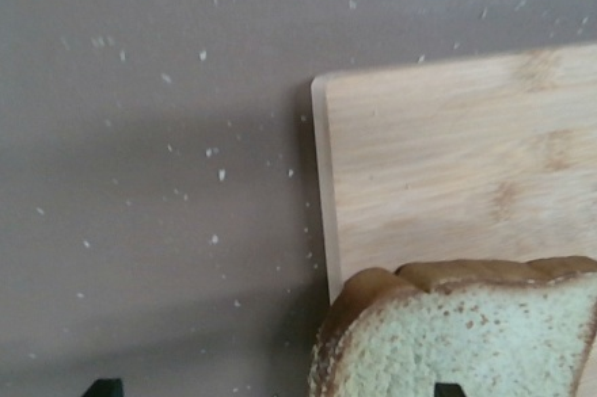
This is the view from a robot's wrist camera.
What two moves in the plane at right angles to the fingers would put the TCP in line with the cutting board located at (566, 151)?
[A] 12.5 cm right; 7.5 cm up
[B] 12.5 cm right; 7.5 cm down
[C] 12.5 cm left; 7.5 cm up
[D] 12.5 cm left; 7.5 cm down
[A] 12.5 cm right; 7.5 cm up
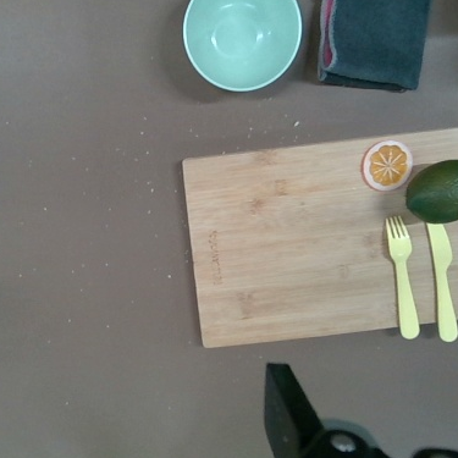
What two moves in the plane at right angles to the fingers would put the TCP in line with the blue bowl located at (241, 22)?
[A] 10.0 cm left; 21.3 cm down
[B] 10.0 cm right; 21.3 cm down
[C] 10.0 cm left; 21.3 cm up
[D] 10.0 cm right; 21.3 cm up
[D] 10.0 cm right; 21.3 cm up
